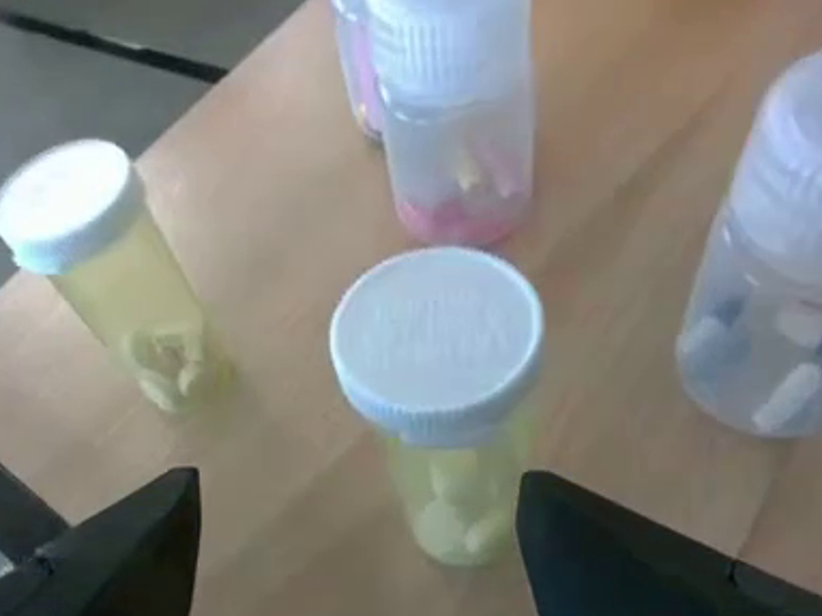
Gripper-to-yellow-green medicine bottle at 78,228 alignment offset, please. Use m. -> 0.050 m left / 0.040 m up
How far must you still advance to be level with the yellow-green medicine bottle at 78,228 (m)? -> 0.024 m
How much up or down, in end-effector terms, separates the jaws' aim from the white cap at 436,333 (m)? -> 0.031 m up
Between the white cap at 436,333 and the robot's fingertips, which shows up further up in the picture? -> the white cap at 436,333
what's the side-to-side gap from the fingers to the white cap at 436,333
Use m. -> 0.006 m right
